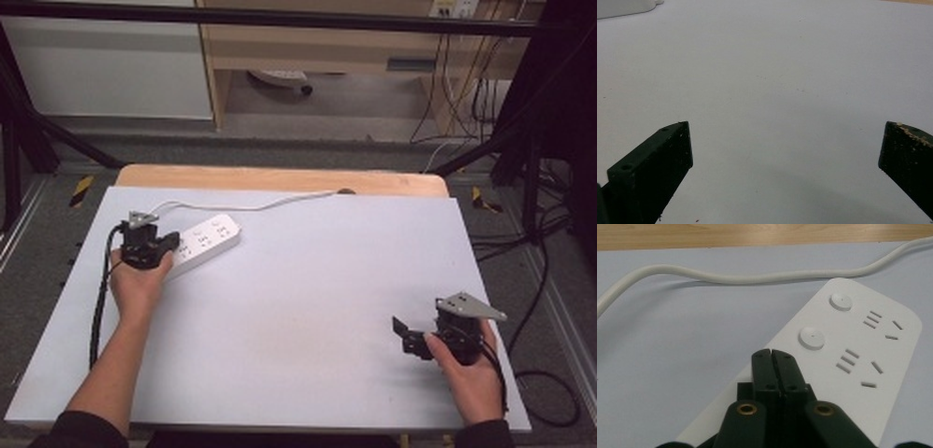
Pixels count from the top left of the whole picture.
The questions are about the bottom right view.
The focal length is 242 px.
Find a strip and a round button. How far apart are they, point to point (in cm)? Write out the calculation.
Strip: pixel (854, 360), depth ≈ 12.9 cm
Round button: pixel (812, 338), depth ≈ 13.2 cm
Gap across the image ≈ 2.5 cm
Depth gap = 13.2 - 12.9 = 0.3 cm
Straight-line distance = √(gap across the image² + depth gap²) = √(2.5² + 0.3²) = 2.5 cm
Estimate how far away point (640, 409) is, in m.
0.130
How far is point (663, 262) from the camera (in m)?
0.210
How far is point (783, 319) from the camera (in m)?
0.185
